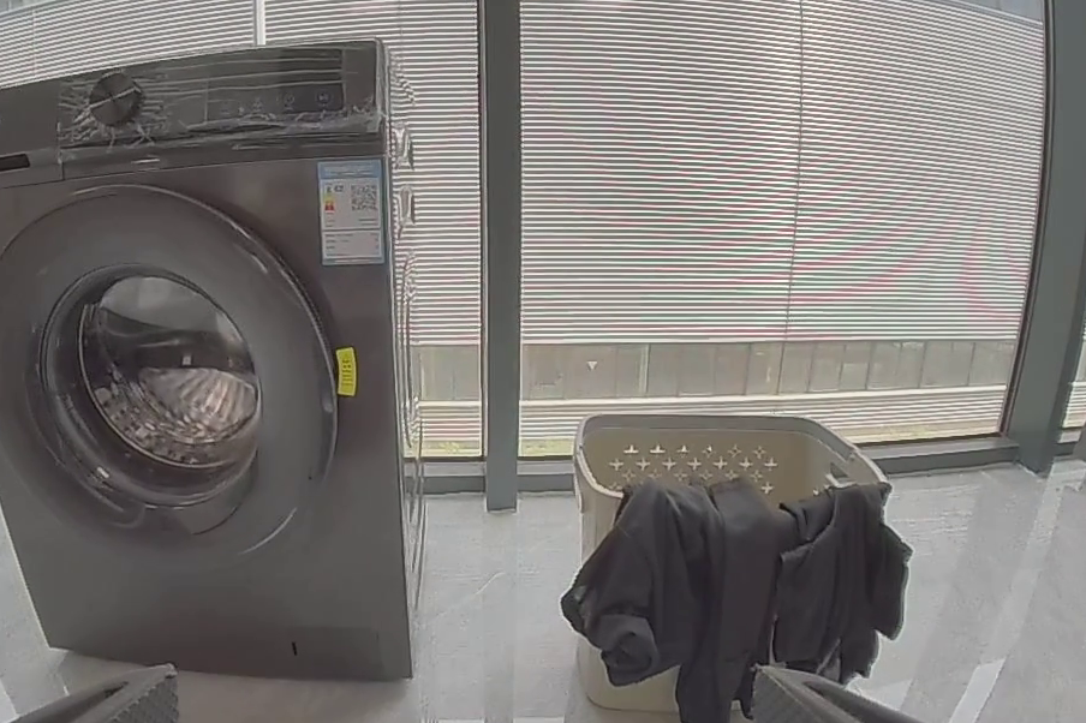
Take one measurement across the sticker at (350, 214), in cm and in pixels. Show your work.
Real span ≈ 10.9 cm
Edge pixels: (349, 160), (352, 264)
Apparent span = √((352 - 349)² + (264 - 160)²) = 104 px
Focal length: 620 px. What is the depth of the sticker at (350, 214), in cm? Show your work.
Depth = focal length × real span / apparent span = 620 × 10.9 / 104 = 65.0 cm
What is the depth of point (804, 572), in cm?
61.1
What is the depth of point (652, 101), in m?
1.216
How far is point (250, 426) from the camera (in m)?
0.737
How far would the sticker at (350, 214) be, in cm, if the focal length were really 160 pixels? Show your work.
Depth = focal length × real span / apparent span = 160 × 10.9 / 104 = 16.8 cm
